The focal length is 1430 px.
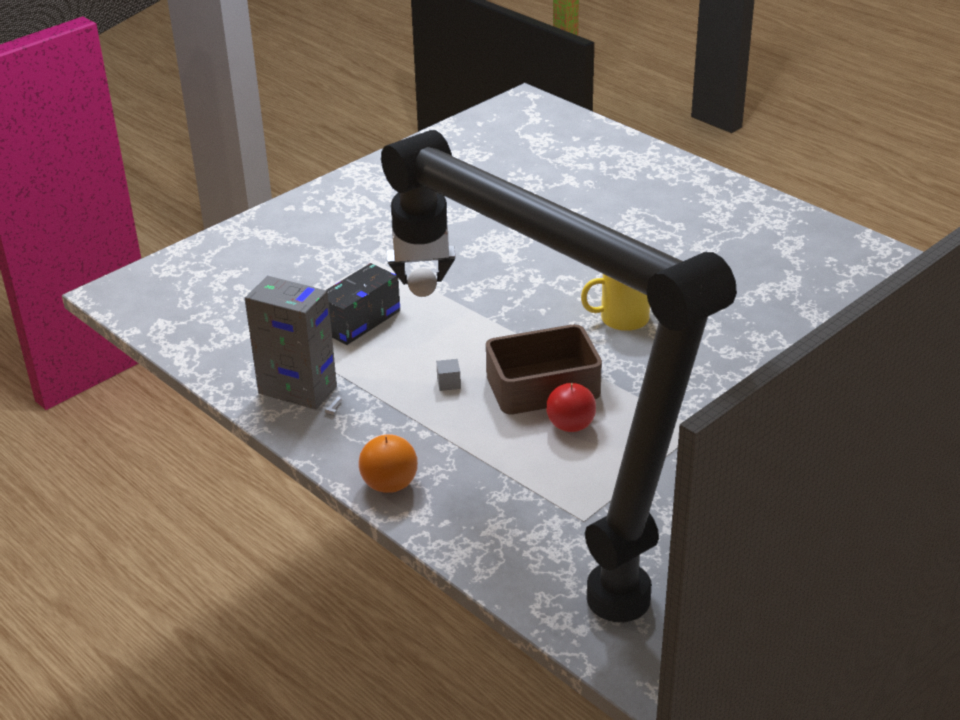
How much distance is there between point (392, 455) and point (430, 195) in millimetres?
371

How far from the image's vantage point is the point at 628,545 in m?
1.701

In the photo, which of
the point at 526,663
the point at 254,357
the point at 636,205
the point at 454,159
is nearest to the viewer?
the point at 454,159

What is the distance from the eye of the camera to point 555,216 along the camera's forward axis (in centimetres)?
155.5

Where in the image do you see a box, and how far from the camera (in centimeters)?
(362, 302), 224.0 centimeters

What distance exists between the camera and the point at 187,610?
3.049 m

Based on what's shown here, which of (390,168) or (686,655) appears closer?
(686,655)

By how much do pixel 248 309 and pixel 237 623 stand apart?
1.154 metres

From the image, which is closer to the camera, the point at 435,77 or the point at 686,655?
the point at 686,655

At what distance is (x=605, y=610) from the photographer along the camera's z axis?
5.776 ft

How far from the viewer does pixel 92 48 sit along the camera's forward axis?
10.712 ft

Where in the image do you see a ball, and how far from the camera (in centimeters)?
(422, 282), 190.1 centimeters

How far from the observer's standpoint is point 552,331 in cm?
217.0

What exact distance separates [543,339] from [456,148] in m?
0.720

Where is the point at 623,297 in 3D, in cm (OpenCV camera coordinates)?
(22.4, -9.8, 223.3)

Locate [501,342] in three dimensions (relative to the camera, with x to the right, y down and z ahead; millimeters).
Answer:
(32, -26, 2157)

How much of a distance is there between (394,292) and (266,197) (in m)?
1.804

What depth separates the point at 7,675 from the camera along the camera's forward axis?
291.5 centimetres

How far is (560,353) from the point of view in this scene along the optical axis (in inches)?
86.56
